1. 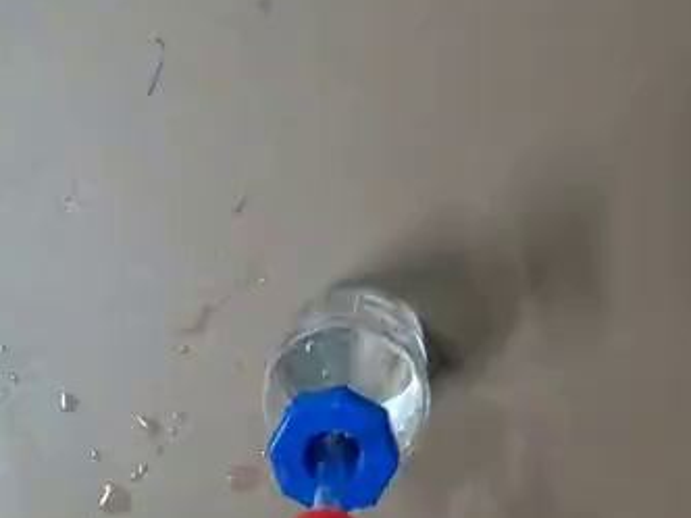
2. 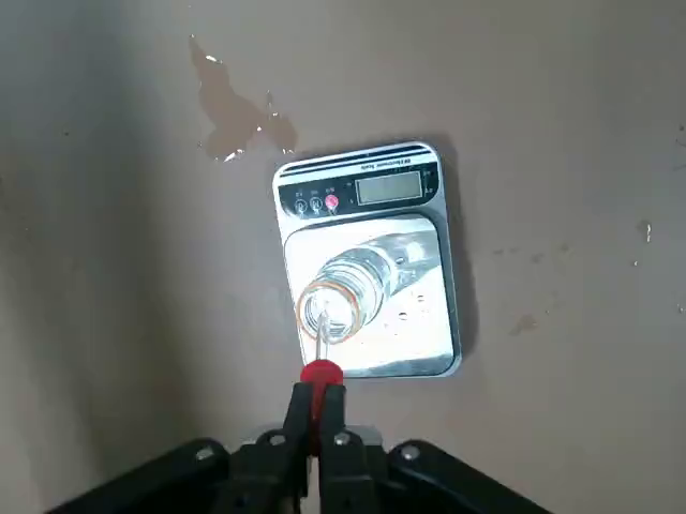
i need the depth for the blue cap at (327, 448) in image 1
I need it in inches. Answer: about 8.9 in
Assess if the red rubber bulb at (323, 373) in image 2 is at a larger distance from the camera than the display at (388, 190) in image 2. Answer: nope
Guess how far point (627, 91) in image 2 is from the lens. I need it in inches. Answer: about 12.0 in
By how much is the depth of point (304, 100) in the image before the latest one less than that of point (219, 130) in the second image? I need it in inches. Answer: 3.5 in
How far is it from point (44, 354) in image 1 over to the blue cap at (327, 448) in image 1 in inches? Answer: about 6.3 in
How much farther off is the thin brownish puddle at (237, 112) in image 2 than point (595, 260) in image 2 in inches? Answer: about 2.1 in
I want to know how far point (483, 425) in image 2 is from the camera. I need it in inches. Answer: about 15.3 in
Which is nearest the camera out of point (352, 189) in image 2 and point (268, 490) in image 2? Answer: point (268, 490) in image 2
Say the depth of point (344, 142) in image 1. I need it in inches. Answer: about 12.2 in
